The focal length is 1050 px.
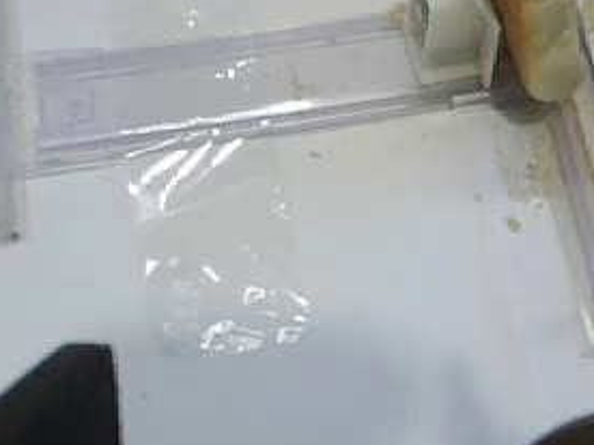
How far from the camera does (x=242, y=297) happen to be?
0.305m

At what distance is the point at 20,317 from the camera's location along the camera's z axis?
0.306 m

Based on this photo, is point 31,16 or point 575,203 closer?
point 575,203

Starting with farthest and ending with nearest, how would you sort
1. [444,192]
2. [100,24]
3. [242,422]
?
[100,24] > [444,192] > [242,422]

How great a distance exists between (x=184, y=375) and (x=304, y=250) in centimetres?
4.9

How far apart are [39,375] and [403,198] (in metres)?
0.214

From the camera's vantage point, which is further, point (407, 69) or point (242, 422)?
point (407, 69)

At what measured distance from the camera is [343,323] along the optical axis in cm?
30.1

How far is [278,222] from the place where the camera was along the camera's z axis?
31.3 centimetres

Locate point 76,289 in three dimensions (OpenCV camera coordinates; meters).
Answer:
(-0.063, 0.019, 0.308)

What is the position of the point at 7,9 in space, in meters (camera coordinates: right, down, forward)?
(-0.092, -0.068, 0.343)

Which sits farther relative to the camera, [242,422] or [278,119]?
[278,119]

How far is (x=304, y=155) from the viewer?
1.053 ft

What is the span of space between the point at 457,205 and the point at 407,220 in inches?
0.62

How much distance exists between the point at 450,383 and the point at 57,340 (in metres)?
0.111

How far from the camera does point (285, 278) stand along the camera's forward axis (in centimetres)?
30.7

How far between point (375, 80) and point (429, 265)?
0.207ft

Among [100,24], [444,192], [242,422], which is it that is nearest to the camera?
[242,422]

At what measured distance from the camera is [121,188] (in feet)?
1.047

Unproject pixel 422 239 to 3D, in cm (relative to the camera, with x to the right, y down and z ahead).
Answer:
(3.7, 0.5, 30.9)

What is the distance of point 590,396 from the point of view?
290 millimetres

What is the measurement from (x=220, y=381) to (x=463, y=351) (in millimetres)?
68

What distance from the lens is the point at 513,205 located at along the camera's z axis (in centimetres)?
31.2
